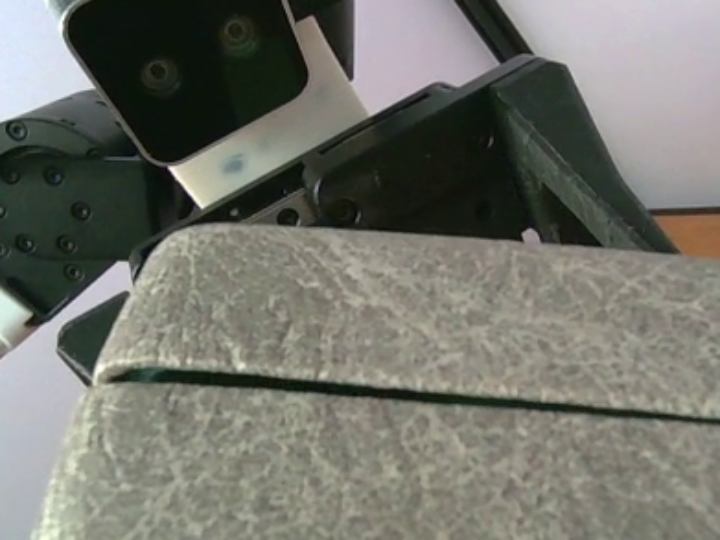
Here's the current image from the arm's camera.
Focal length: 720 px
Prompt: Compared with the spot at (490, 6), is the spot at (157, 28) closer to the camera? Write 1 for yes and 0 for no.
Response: 1

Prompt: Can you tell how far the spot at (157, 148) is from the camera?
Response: Roughly 171 millimetres.

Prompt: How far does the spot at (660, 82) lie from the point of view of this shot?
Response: Roughly 728 millimetres.

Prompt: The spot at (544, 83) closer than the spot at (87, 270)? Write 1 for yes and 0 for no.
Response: 1

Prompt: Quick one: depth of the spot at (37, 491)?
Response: Roughly 732 millimetres.

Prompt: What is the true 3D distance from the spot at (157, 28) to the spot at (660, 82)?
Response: Roughly 688 millimetres.

